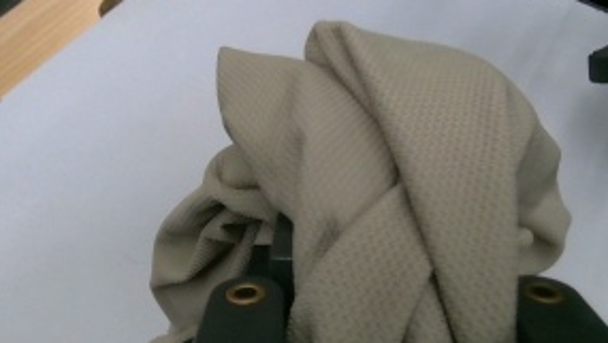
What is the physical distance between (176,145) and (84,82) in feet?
0.339

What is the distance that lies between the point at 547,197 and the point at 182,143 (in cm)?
29.9

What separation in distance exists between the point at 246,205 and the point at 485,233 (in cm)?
5.7

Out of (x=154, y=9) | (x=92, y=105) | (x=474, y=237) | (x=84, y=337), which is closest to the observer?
(x=474, y=237)

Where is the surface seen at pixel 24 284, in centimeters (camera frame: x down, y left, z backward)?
(7.6, 18.8, -31.3)

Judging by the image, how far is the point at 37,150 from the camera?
0.363 meters

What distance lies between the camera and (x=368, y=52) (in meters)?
0.086

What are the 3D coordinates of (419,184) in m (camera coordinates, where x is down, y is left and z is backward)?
(0.002, -0.018, -0.073)

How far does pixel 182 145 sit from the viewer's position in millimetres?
367

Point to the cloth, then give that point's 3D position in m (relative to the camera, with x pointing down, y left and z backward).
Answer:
(402, 171), at (0.000, -0.016, -0.075)

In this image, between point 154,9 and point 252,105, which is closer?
point 252,105

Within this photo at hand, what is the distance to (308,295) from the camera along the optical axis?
0.231 ft

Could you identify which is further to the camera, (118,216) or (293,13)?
(293,13)

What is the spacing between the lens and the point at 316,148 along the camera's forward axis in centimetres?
8.2

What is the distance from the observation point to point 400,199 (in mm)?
75

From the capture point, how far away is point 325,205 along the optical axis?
0.078 m

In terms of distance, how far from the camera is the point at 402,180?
7.5 cm

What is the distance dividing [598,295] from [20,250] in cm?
40.5
